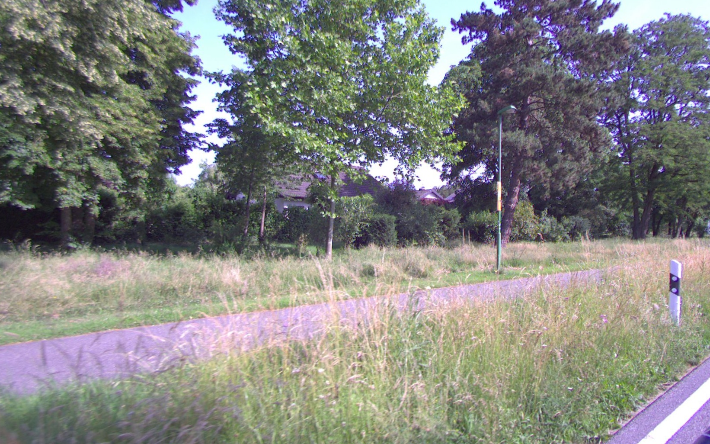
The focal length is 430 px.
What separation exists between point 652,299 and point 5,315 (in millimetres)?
10124

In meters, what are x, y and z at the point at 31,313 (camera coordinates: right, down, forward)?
(-4.94, 1.35, 6.77)

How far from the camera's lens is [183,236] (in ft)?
72.5

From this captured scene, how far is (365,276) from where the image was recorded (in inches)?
475

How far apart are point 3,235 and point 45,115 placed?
1450cm

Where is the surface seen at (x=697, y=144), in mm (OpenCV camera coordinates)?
(25010, -5412, 30379)

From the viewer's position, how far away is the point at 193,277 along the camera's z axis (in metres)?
9.27

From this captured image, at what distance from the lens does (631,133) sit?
1432 inches

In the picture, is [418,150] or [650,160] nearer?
[418,150]

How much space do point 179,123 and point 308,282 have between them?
10525 millimetres

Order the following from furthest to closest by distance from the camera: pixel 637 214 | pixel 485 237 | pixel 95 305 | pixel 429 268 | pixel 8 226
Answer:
1. pixel 637 214
2. pixel 485 237
3. pixel 8 226
4. pixel 429 268
5. pixel 95 305

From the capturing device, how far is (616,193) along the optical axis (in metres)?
41.0

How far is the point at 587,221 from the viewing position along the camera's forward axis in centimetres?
3131

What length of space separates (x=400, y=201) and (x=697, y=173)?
24.8m

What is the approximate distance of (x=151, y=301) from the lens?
7887 mm

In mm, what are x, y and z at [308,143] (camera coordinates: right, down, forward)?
(-1177, -1960, 11157)

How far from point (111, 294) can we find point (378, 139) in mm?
9351

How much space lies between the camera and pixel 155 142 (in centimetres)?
1577

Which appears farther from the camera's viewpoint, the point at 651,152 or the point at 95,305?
the point at 651,152

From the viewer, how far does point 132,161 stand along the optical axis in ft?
50.3

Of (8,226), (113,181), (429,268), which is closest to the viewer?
(429,268)

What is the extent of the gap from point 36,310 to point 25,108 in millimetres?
3624

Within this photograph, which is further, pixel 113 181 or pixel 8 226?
pixel 8 226
